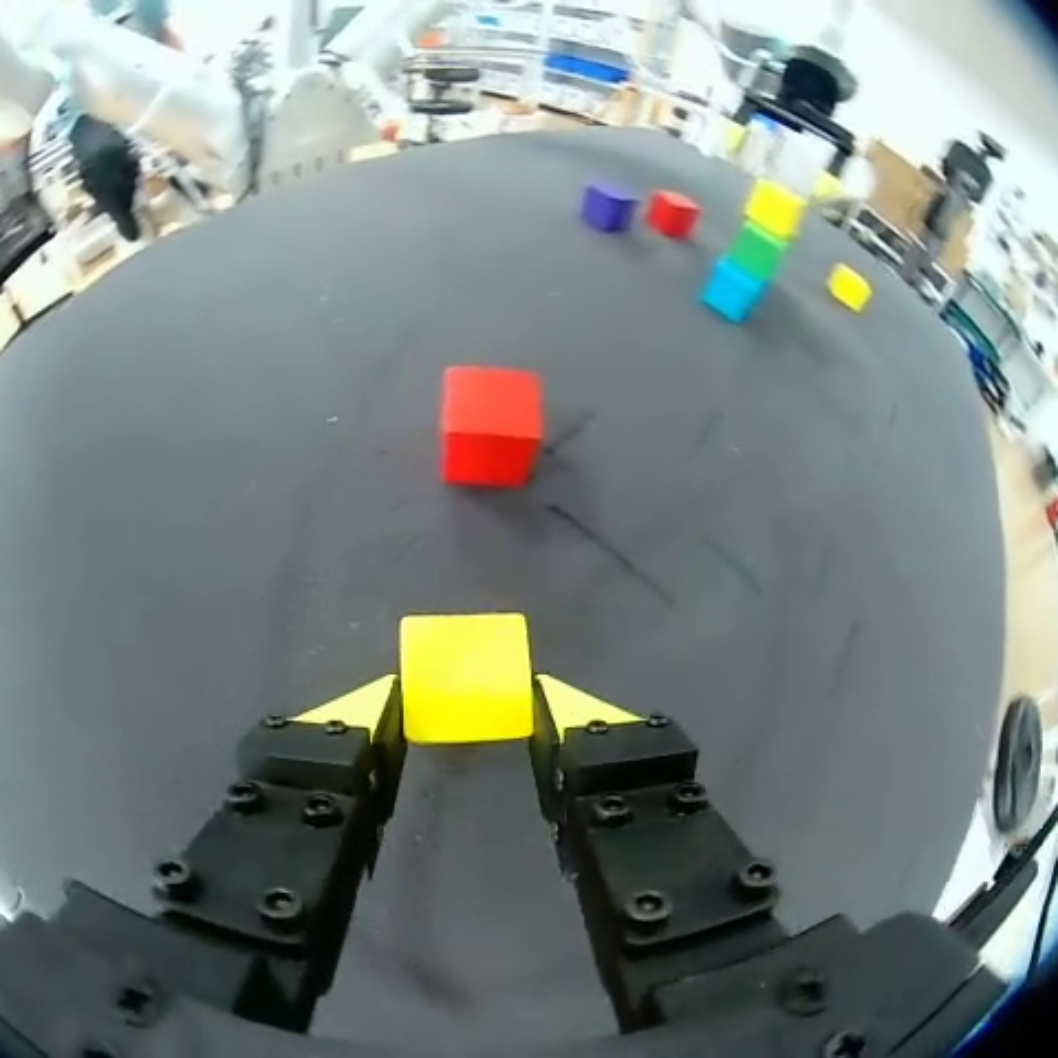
Find the true width of the held yellow cube. Roughly is fine.
Roughly 0.03 m.
